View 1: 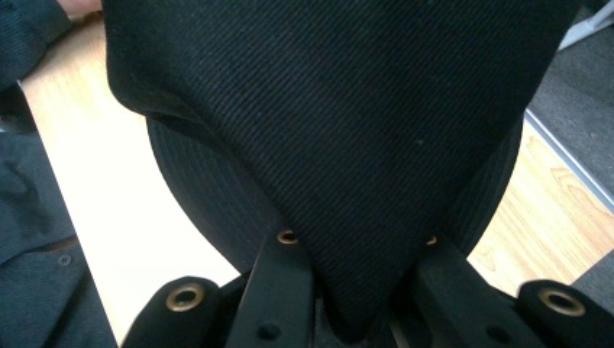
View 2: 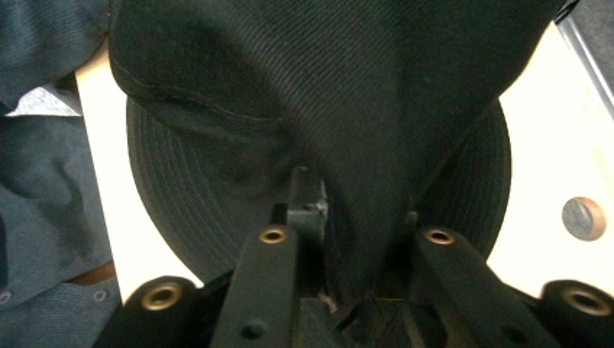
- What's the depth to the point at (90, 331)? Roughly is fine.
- Its depth is about 34 centimeters.
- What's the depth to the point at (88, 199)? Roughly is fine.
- It's roughly 39 centimeters from the lens.
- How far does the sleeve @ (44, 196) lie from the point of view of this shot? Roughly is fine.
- Its depth is about 37 centimeters.
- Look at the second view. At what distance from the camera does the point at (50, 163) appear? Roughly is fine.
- Maybe 39 centimeters.
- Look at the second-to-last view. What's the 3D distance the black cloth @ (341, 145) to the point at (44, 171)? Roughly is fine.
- Roughly 52 centimeters in a straight line.
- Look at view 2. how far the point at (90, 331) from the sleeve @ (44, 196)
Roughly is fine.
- They're about 16 centimeters apart.
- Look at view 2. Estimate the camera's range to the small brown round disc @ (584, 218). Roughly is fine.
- I'd say 35 centimeters.
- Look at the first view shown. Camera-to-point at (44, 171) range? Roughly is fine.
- 43 centimeters from the camera.
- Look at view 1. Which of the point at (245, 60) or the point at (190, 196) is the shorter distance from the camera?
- The point at (245, 60) is in front.
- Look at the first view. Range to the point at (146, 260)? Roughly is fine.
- Close to 37 centimeters.
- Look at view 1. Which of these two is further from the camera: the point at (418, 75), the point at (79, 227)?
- The point at (79, 227) is more distant.
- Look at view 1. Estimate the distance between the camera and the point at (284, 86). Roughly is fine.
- The depth is 7 centimeters.
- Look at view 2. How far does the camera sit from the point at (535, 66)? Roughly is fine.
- The camera is 39 centimeters from the point at (535, 66).
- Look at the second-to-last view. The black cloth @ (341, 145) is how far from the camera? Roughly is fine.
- Roughly 7 centimeters from the viewpoint.
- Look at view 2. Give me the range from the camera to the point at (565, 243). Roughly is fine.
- It's roughly 35 centimeters from the lens.
